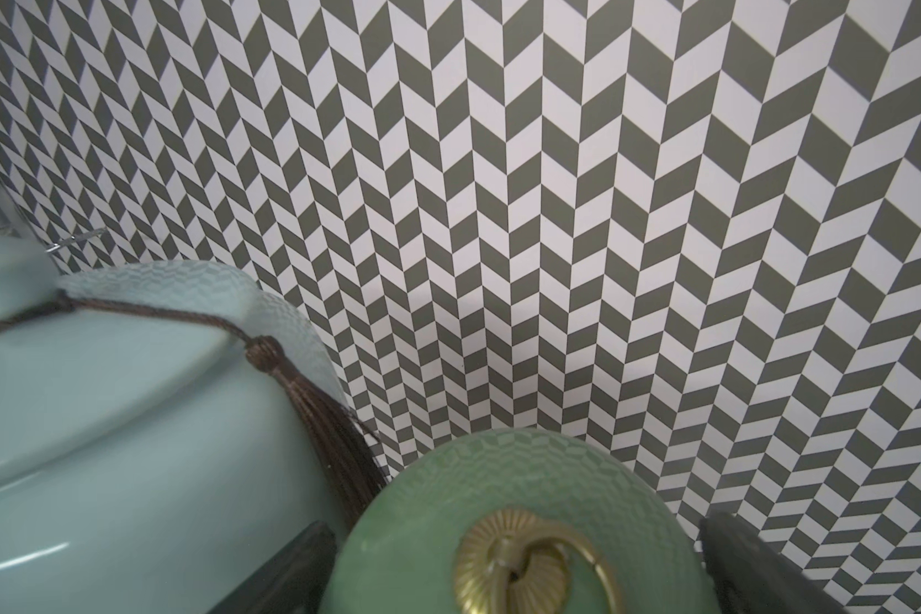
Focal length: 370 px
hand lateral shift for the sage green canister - 2.6 cm right
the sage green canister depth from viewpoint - 6.7 cm
